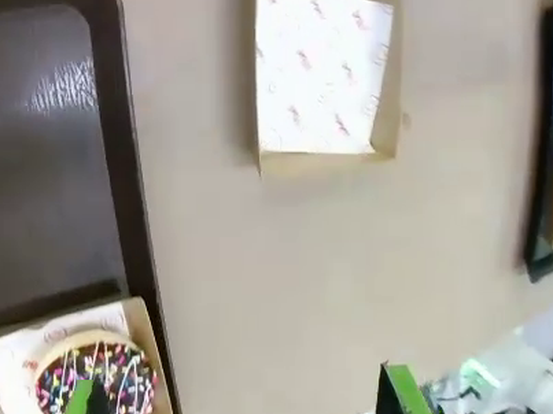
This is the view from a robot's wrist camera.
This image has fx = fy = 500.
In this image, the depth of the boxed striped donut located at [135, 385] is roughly 344 mm.
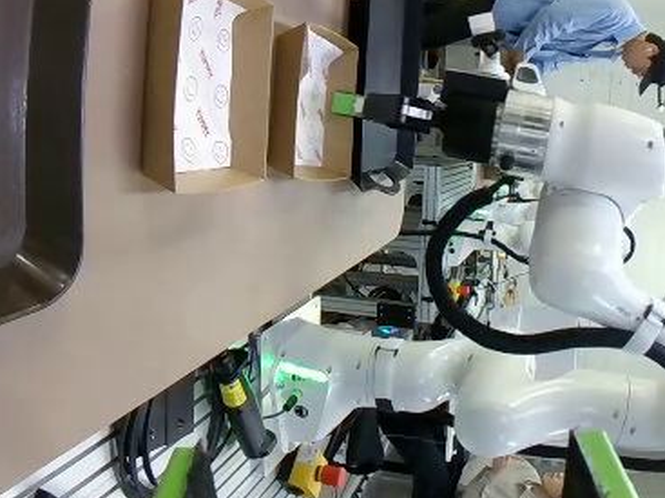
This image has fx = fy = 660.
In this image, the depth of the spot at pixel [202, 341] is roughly 527 mm.
